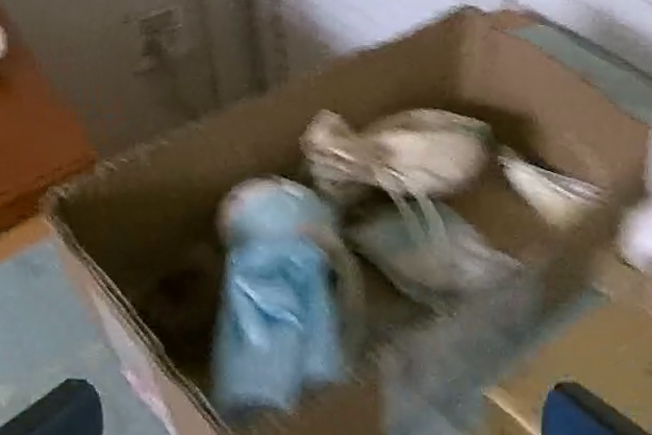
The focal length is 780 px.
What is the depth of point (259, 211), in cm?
31.1
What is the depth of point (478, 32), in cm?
37.8
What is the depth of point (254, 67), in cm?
106.9
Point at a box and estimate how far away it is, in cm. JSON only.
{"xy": [131, 219], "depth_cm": 31.8}
